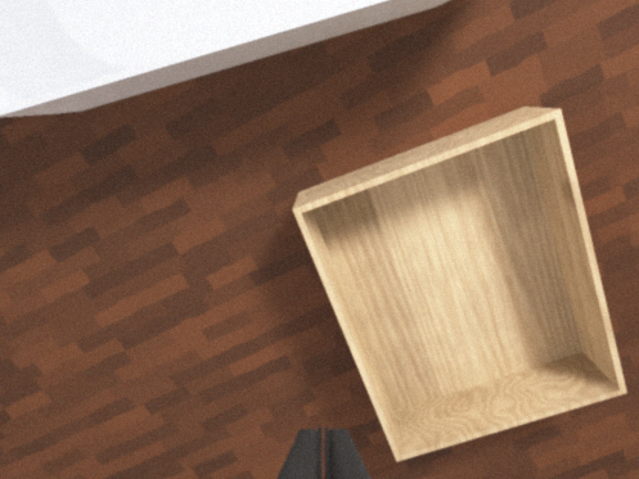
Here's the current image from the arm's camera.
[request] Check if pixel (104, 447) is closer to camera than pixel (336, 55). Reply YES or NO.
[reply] NO
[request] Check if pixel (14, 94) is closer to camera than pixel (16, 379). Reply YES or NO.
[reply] YES
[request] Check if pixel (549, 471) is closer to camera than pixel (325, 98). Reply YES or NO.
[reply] NO
